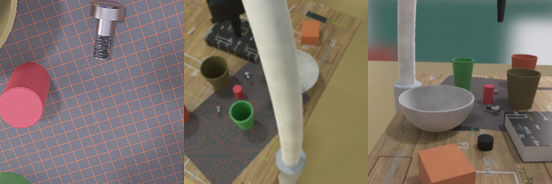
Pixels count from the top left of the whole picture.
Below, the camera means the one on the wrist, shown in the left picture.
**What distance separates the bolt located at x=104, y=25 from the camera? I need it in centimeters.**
About 32.6 cm

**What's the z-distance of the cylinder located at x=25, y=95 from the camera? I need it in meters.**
About 0.308 m

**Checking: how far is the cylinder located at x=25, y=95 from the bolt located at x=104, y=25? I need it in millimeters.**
About 72 mm

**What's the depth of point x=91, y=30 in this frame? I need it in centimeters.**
About 34.5 cm

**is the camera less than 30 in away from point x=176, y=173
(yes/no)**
Yes

